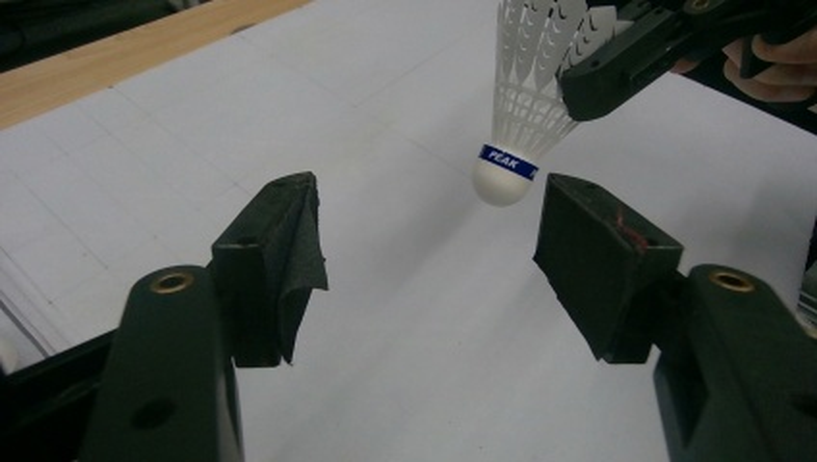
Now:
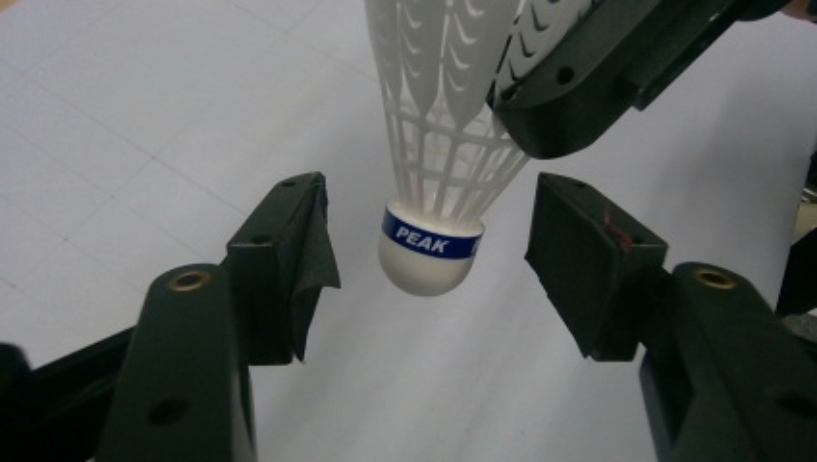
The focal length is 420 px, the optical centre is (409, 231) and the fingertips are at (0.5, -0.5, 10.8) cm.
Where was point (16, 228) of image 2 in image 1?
[118, 223]
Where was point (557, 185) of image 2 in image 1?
[568, 187]
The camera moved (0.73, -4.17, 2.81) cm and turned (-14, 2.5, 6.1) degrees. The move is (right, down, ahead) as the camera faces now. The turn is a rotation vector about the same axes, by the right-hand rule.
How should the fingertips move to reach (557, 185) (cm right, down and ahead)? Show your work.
Match in image 1: (568, 187)
Lens distortion: small
Corrected for the turn = (568, 187) rotated by (14, -2.5, -6.1) degrees = (545, 63)
Parallax in y = 63 - 185 = -122 px
Pixels from centre = 63 - 231 = -168 px
Depth = (focal length * move down - pixels from centre * move ahead) / parallax = (420 * (-4.17) - (-168) * 2.81) / (-122) = (-1751.4 - (-472.08)) / (-122) = -1279.32 / (-122) = 10.5 cm
Right of the camera = (x - centre x) * depth / focal length = (557 - 409) * 10.5 / 420 = 3.7 cm
Down from the camera = (y - centre y) * depth / focal length = (185 - 231) * 10.5 / 420 = -1.1 cm
From the fingertips = (right, down, depth) - fingertips = (3.7, -1.1, 10.5) - (0.5, -0.5, 10.8) = (3.2, -0.6, -0.3) cm
Between the fingers? maybe
